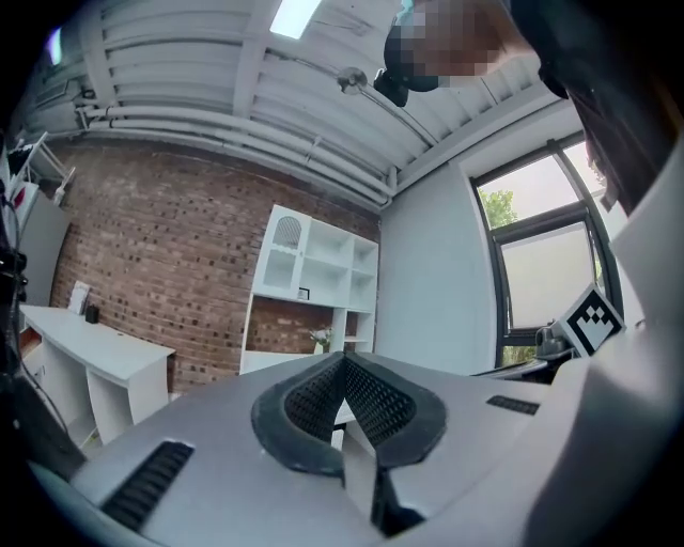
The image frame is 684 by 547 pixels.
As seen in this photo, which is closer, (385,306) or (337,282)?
(337,282)

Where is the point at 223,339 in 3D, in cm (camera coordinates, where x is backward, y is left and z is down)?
(-100.5, 90.0, 50.6)

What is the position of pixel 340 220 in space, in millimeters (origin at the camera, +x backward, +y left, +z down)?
(-1766, 30, -586)

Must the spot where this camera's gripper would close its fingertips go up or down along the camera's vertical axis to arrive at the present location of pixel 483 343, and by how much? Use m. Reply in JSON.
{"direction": "down", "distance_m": 0.433}

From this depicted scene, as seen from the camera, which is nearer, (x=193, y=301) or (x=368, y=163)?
(x=193, y=301)

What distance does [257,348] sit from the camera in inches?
43.88

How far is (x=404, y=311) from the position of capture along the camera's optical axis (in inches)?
59.04

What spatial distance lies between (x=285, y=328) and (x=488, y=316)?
5.037ft

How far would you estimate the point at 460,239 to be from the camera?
1157mm

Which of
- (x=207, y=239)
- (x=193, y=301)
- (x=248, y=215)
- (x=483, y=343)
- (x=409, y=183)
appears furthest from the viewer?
(x=409, y=183)

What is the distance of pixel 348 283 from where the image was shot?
4.294ft

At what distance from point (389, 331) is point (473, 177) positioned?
1.89 meters

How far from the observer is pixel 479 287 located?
3.167 ft

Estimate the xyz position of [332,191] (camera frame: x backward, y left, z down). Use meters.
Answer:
(-1.795, 0.121, -0.961)

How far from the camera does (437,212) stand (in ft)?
4.54

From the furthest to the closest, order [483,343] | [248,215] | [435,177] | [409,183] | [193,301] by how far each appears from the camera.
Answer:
[409,183] > [435,177] > [248,215] > [193,301] > [483,343]

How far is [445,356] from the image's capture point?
1.06 m

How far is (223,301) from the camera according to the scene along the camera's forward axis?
3.484ft

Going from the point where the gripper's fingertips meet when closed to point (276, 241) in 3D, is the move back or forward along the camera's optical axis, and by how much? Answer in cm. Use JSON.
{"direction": "forward", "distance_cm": 97.7}

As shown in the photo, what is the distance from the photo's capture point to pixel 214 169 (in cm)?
113.4

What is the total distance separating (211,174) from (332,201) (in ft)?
4.25

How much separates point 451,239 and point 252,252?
66.67 inches

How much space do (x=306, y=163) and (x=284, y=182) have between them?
0.31 meters

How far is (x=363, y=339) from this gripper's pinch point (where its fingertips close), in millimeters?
1381

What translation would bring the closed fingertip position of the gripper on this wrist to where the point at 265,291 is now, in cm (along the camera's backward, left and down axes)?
(-84.4, 49.6, 6.5)

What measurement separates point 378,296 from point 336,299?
652 mm

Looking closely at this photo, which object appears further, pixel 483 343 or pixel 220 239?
pixel 220 239
